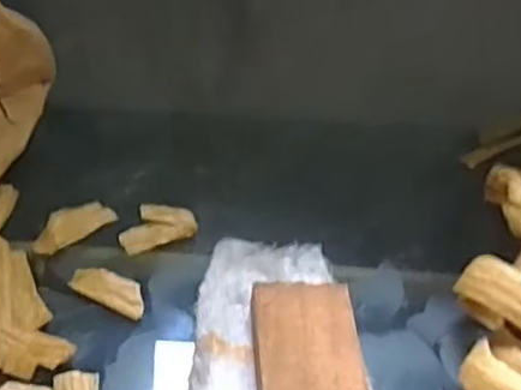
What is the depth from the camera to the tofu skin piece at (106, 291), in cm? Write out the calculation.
Edge pixels: (72, 274), (144, 310)
Real span parallel to the image plane ~ 5.1 cm
Span in pixels = sqrt((144 - 72)**2 + (310 - 274)**2) = 80 px
Focal length ~ 740 px
Depth = focal length * real span / span in pixels = 740 * 5.1 / 80 = 47.2 cm
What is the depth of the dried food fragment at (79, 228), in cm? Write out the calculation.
Edge pixels: (31, 249), (112, 210)
Real span parallel to the image plane ~ 6.3 cm
Span in pixels = sqrt((112 - 31)**2 + (249 - 210)**2) = 90 px
Depth = focal length * real span / span in pixels = 740 * 6.3 / 90 = 51.8 cm
